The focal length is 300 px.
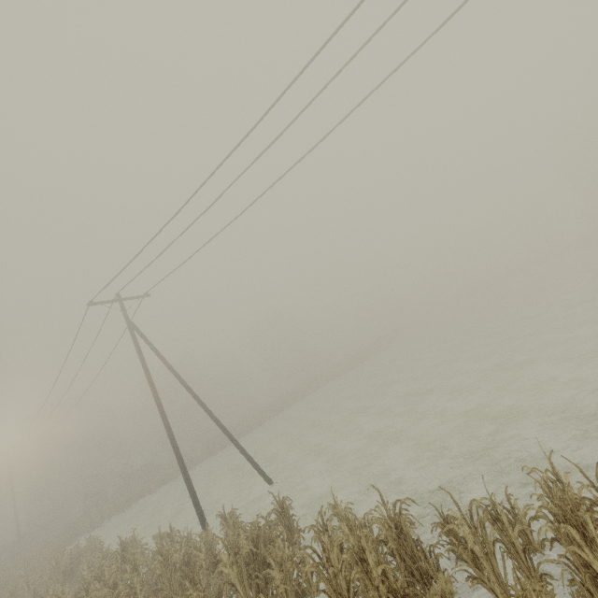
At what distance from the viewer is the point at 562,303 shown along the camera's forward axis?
76.0 feet

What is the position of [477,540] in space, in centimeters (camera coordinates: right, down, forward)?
(313, 423, 523)

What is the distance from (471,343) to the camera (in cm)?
2558

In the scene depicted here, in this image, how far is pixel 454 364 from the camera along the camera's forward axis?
21875 millimetres

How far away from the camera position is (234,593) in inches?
335

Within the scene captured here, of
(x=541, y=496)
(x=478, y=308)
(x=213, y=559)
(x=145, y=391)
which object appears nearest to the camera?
(x=541, y=496)

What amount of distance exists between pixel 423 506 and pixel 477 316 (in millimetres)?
33767

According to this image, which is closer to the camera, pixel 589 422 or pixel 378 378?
pixel 589 422

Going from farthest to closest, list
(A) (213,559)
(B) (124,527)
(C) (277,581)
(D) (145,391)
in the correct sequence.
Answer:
(D) (145,391) → (B) (124,527) → (A) (213,559) → (C) (277,581)

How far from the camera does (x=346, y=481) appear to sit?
42.0ft

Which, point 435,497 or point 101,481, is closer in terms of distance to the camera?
point 435,497

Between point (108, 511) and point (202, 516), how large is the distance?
28206 millimetres

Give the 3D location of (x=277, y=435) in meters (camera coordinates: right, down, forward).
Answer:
(-2.11, 13.73, 29.98)

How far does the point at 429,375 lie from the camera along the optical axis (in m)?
22.6

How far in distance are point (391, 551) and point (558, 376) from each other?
35.8 ft

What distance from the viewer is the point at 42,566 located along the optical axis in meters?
21.9

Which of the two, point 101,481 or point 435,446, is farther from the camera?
point 101,481

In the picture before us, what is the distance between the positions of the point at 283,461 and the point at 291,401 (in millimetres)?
24654
